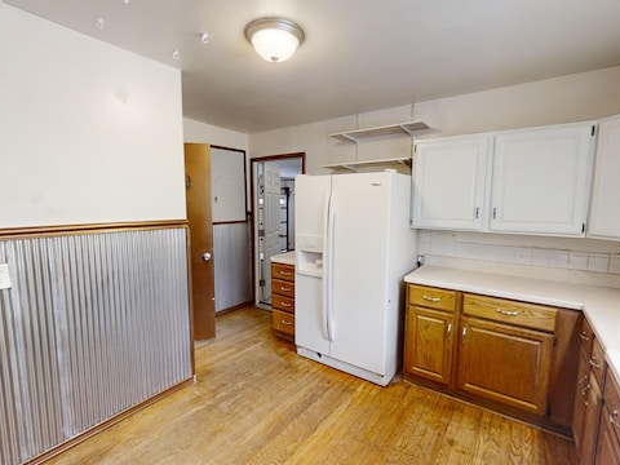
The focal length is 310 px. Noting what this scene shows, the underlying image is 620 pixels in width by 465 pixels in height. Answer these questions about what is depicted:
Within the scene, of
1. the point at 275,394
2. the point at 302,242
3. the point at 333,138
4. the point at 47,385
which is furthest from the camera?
the point at 333,138

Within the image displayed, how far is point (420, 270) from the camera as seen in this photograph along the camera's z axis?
2701mm

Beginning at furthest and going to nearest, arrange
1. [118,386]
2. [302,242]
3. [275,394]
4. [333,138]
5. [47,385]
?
[333,138] → [302,242] → [275,394] → [118,386] → [47,385]

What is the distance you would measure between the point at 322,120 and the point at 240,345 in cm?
258

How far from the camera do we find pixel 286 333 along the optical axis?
3224 mm

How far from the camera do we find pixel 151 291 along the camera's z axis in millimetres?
2153

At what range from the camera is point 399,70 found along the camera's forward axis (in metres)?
2.22

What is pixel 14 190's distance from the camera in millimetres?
1539

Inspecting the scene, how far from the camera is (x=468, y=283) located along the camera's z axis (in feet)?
7.48

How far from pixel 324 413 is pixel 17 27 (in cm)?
287

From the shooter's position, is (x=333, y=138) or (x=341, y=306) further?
(x=333, y=138)

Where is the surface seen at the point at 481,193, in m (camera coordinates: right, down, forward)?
(1.27, -0.29, 2.39)

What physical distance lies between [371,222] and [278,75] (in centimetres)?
130

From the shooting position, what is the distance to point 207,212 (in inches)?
121

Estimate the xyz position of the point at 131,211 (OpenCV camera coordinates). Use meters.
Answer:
(-1.20, -0.14, 2.02)

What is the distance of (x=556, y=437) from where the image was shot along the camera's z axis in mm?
2017

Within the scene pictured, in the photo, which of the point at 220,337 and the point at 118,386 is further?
the point at 220,337

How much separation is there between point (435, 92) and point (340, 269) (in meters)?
1.68

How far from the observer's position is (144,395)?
2.14 metres

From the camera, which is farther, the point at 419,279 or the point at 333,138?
the point at 333,138

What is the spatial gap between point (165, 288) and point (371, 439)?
1709mm

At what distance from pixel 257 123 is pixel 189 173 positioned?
3.62 ft

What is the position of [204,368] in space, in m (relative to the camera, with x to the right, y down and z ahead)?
(-0.93, 1.19, 2.69)
